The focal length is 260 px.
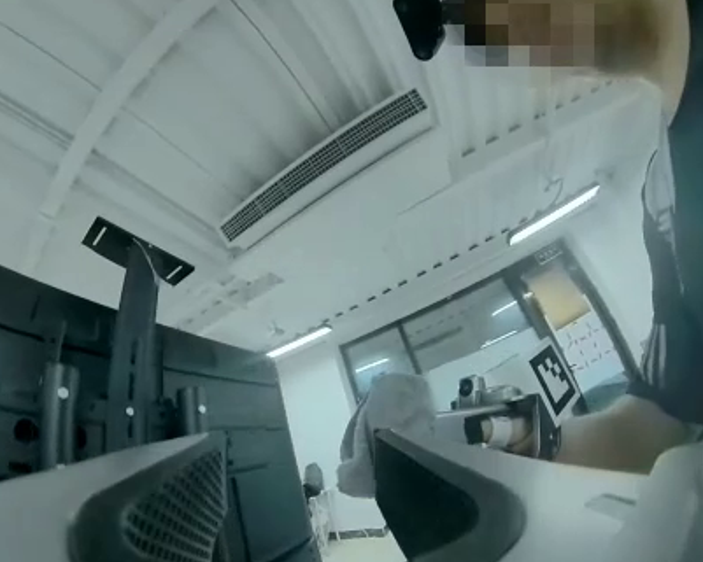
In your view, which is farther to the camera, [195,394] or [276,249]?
[276,249]

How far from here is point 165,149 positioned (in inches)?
48.11

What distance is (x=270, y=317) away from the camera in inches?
128.62

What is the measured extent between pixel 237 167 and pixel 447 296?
327.4 cm

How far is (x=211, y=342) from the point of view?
26.48 inches

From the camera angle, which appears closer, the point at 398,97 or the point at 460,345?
the point at 398,97

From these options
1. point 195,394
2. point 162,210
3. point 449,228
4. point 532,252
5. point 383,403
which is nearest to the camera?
point 383,403

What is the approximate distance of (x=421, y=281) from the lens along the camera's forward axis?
3662 millimetres

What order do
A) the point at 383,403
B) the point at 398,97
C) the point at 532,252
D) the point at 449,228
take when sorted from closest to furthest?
the point at 383,403 → the point at 398,97 → the point at 449,228 → the point at 532,252

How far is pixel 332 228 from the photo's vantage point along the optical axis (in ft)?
6.011

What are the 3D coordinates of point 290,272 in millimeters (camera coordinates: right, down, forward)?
(-490, -75, 2090)

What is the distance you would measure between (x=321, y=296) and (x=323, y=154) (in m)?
2.108

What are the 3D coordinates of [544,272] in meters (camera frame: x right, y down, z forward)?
(2.642, -0.158, 3.362)

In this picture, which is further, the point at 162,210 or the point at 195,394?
the point at 162,210

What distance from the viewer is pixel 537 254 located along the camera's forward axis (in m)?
3.490

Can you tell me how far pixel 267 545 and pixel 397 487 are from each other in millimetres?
683

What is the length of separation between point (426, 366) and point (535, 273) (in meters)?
1.967

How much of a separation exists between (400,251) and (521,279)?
74.77 inches

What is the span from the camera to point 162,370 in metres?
0.459

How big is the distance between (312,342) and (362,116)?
3379 mm

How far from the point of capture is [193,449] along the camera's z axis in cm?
6.0

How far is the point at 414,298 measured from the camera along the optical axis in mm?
3743

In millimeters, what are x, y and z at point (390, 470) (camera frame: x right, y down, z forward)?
(15, 63, 77)
